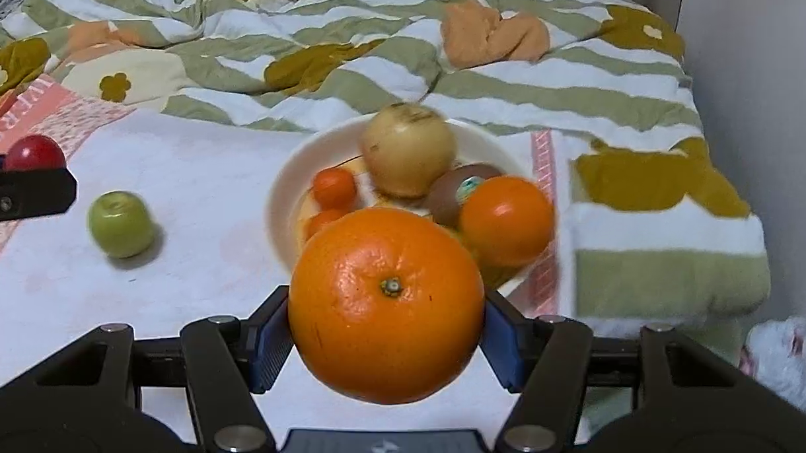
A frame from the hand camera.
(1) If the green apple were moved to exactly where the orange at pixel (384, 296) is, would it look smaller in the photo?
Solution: no
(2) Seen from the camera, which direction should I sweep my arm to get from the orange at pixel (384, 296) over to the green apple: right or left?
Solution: left
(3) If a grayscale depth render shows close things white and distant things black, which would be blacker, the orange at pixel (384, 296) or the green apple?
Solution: the green apple
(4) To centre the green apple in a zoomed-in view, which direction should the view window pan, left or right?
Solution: left
